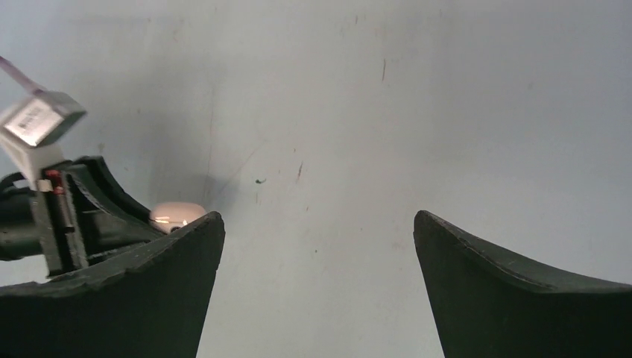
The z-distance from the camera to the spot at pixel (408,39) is 34.0cm.
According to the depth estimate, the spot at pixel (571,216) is 27.3cm from the camera.
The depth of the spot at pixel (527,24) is 31.1cm.
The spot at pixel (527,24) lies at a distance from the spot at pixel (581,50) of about 5.3cm.
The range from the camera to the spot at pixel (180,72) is 41.1cm.
